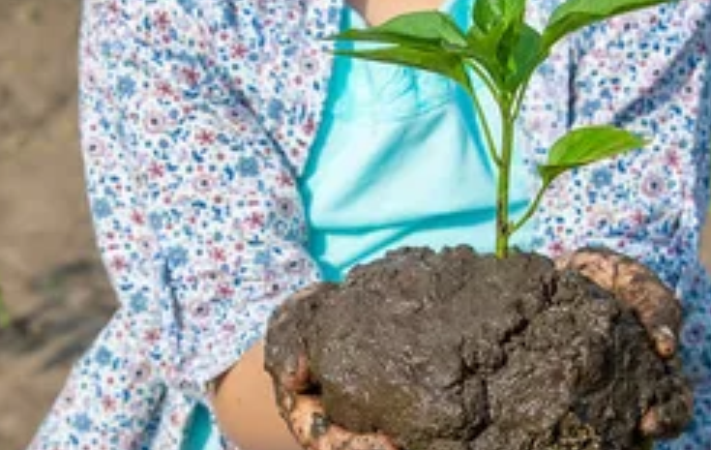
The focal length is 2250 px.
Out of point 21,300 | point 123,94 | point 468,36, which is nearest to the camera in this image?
point 468,36

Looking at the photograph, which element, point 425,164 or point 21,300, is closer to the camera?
point 425,164

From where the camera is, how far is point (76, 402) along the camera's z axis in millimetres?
2455

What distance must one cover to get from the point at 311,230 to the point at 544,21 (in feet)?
1.06

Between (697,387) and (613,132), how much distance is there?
66 centimetres

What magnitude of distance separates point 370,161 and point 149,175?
0.23m

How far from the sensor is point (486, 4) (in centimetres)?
191

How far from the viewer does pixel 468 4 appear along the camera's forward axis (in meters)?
2.32

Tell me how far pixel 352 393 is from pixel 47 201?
2.81 metres

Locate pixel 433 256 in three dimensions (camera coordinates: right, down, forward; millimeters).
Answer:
(67, 27, 1933)

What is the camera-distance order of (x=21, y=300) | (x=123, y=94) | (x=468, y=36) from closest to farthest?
(x=468, y=36) → (x=123, y=94) → (x=21, y=300)

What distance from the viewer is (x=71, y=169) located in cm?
471

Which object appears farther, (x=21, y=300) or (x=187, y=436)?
(x=21, y=300)

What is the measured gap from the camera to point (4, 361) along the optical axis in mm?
4161

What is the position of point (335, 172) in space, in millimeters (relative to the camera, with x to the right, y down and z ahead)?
(-21, -53, 2292)

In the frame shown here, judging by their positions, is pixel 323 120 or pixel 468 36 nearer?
pixel 468 36

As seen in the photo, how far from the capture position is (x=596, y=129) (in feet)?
6.16

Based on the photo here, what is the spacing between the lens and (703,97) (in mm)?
2294

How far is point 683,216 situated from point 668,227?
0.09 ft

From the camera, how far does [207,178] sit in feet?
7.19

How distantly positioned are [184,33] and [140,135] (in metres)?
0.11

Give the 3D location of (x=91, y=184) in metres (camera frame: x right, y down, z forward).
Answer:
(-0.27, -0.04, 2.30)

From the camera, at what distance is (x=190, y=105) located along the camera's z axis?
2226 mm
